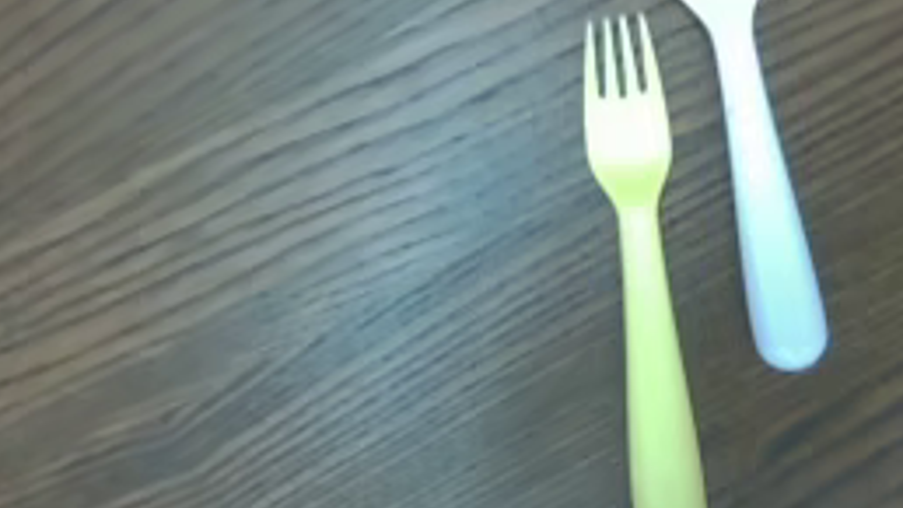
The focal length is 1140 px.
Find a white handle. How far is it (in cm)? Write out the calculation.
Pixel: (775, 246)
Edges: (729, 29), (797, 369)
Span in the image = sqrt((797 - 729)^2 + (369 - 29)^2) = 347 px
True span ≈ 10.5 cm
Depth = focal length * true span / span in the image = 1140 * 10.5 / 347 = 34.5 cm
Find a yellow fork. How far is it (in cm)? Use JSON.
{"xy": [628, 120], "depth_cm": 34.6}
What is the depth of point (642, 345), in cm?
34.7
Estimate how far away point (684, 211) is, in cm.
35.1
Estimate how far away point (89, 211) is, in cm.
36.8
